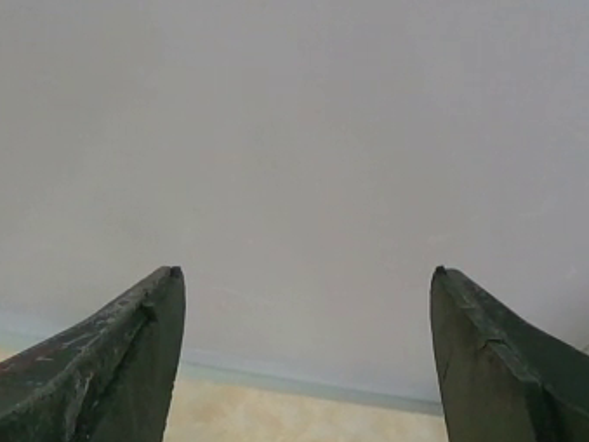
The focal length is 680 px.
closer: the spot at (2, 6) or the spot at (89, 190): the spot at (2, 6)
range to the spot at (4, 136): 16.2 inches
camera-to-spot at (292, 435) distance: 23.2 inches
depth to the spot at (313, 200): 18.4 inches
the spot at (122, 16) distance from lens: 13.8 inches
